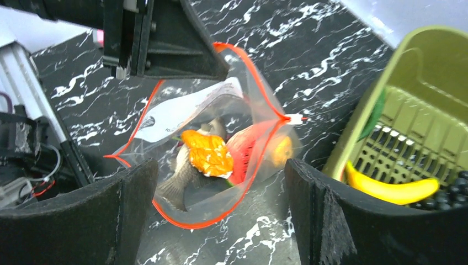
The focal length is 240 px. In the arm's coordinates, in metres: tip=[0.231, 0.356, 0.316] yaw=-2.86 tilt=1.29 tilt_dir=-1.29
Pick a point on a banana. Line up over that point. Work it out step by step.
Banana: at (402, 194)
Where the gripper would land: (224, 213)
Error right in the image ≈ 0.288 m
Error up in the image ≈ 0.019 m
Image right, in the arm's axes = (cos(yaw), sin(yaw)) = (cos(-2.86), sin(-2.86)) = (-0.961, -0.278)
Image up, in the arm's axes = (-sin(yaw), cos(yaw)) = (0.278, -0.961)
Move = error right × image right + error up × image up = 0.288 × (-0.961, -0.278) + 0.019 × (0.278, -0.961) = (-0.271, -0.098) m
Goal = tip + move = (0.231, 0.356) + (-0.271, -0.098) = (-0.040, 0.258) m
Distance to move = √((-0.271)² + (-0.098)²) = 0.288 m
Already lined up (within 0.02 m)? 0.288 ≥ 0.02, so no
